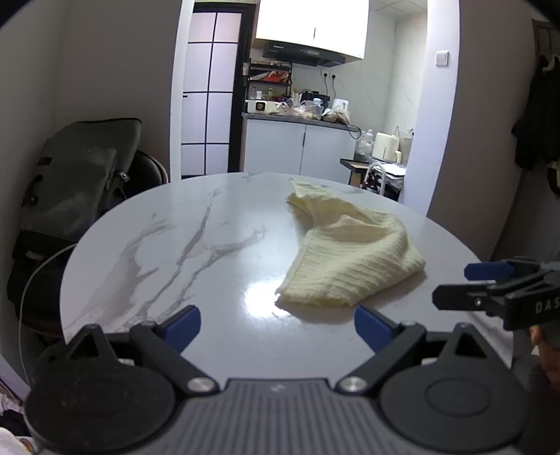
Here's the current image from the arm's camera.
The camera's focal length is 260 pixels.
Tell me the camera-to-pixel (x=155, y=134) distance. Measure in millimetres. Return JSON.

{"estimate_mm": 742}

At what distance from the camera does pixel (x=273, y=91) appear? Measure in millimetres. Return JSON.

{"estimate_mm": 2111}

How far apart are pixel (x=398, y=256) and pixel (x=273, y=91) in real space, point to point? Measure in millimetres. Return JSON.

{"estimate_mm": 2373}

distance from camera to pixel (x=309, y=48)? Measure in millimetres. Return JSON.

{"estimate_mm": 1720}

